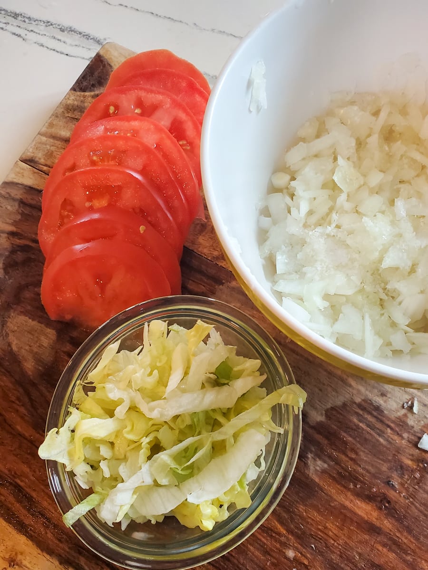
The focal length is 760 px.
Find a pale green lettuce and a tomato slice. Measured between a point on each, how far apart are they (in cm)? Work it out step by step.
Pale green lettuce: at (169, 428), depth ≈ 35.3 cm
Tomato slice: at (127, 159), depth ≈ 38.7 cm
Offset in the image plane ≈ 13.2 cm
Depth offset = 38.7 - 35.3 = 3.4 cm
Total distance = √(offset in the image plane² + depth offset²) = √(13.2² + 3.4²) = 13.6 cm
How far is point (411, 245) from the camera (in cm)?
35.6
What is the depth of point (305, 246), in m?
0.361
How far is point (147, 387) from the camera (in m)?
0.359
